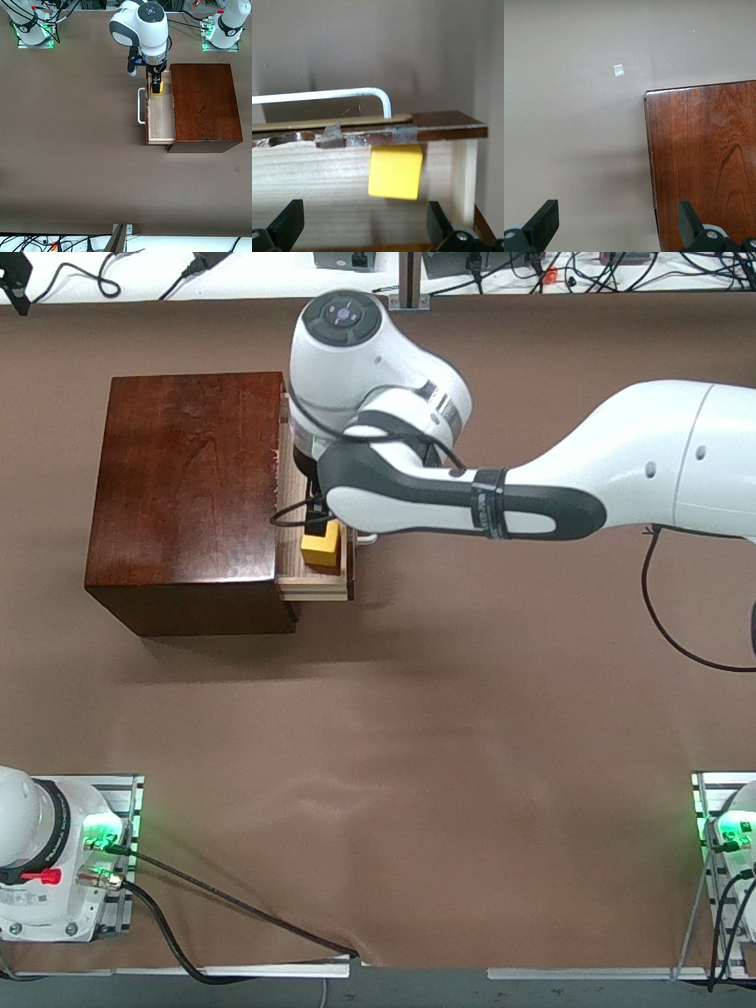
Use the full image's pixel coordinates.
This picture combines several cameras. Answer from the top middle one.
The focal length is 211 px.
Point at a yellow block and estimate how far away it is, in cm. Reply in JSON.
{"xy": [394, 172], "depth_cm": 19.9}
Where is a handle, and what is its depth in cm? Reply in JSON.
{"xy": [309, 97], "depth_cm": 20.4}
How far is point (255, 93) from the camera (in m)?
0.36
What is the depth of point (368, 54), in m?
0.33
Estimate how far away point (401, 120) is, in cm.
19.8
